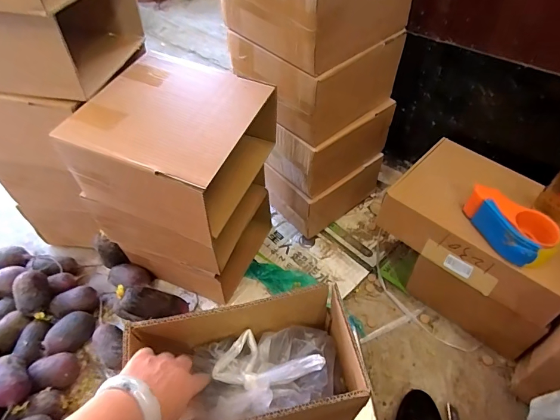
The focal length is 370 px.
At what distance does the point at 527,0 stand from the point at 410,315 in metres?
0.640

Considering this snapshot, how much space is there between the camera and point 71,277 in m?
0.867

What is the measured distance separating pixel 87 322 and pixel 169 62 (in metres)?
0.546

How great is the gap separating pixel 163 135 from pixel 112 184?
0.109 metres

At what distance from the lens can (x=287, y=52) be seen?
610 mm

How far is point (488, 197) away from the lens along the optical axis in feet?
2.072

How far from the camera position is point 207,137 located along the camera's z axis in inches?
21.88

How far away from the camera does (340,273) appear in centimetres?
86.5

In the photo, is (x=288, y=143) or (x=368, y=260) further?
(x=368, y=260)

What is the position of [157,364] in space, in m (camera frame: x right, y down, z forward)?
(-0.131, 0.167, 0.402)

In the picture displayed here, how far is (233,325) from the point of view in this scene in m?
0.487

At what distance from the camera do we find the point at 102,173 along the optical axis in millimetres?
553

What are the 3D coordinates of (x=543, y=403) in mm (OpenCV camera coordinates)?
(393, 289, 525)

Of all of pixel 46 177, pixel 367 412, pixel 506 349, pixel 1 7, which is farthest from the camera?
pixel 46 177

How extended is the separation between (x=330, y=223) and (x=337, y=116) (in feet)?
1.109

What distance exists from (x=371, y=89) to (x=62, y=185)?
740 millimetres

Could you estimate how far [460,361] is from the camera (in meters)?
0.723

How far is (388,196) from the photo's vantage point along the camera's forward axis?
72.6cm

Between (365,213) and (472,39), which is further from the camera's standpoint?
(365,213)

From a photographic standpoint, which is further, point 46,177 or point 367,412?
point 46,177

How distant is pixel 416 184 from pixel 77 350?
30.38 inches

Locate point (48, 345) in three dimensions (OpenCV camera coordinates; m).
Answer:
(-0.462, 0.271, 0.759)

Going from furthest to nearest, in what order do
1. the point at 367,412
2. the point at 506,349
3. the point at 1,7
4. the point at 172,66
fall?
1. the point at 506,349
2. the point at 172,66
3. the point at 367,412
4. the point at 1,7
